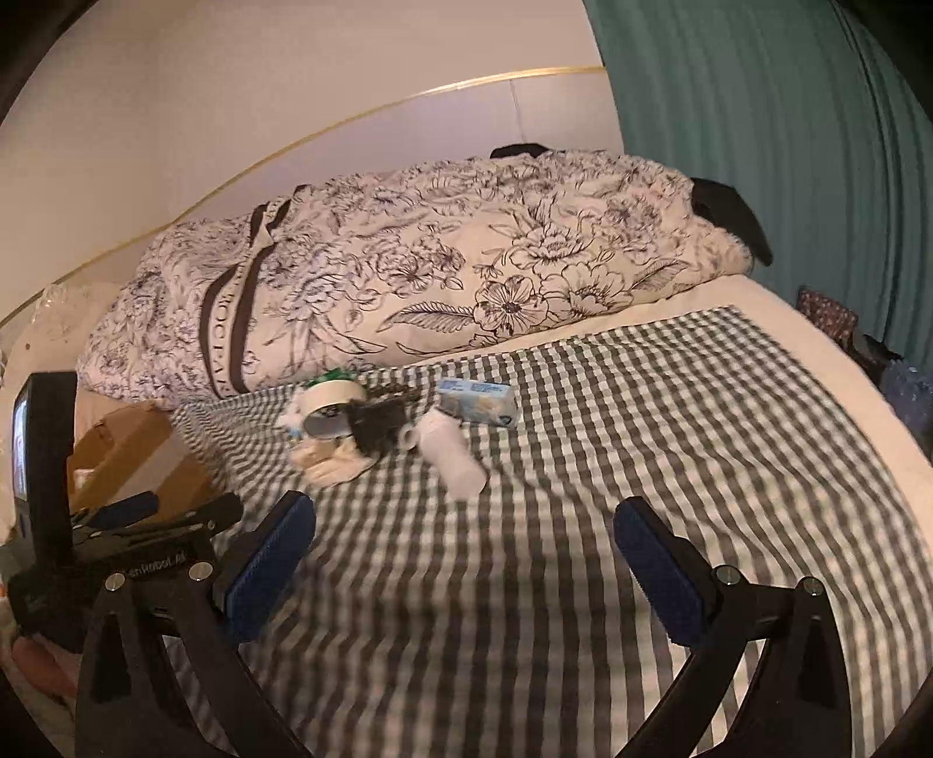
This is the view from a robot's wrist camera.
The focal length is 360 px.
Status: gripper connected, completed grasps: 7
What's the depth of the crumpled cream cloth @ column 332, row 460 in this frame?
Around 0.34 m.

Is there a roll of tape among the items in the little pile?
Yes, a pale roll of tape is in the pile.

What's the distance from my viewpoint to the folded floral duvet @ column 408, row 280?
Around 0.49 m.

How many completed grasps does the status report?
7 grasps

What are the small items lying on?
A checkered cloth on a bed

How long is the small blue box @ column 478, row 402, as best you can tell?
Around 0.08 m.

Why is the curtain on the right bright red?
The curtain on the right isn't red; it's a teal green.

